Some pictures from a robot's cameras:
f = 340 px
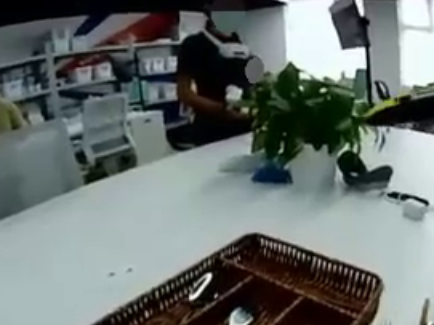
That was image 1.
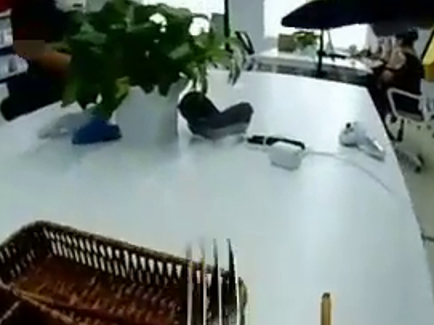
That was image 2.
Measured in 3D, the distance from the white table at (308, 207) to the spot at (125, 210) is 0.26 meters.
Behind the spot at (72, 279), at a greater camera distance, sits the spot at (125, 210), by 0.14 meters.
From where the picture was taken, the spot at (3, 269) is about 0.29 meters away.
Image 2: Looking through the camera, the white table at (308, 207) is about 0.47 meters away.
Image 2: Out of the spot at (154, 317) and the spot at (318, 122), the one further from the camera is the spot at (318, 122).
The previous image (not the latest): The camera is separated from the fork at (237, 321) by 0.41 meters.
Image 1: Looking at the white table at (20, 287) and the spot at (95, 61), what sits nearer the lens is the white table at (20, 287).
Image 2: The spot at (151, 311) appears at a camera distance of 0.28 meters.
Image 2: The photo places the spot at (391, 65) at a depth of 2.48 meters.
